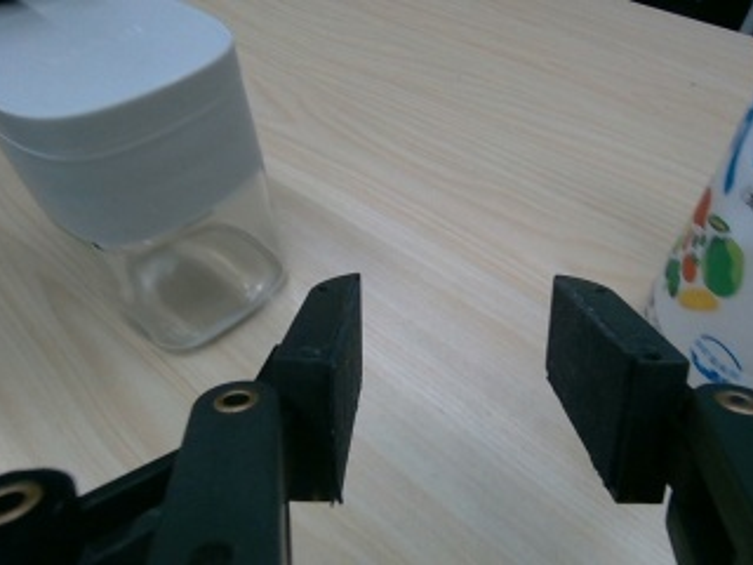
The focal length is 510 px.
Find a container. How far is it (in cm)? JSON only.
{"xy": [100, 85], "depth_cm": 14.3}
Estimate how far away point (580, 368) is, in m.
0.087
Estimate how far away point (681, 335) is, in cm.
18.4
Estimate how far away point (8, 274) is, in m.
0.246
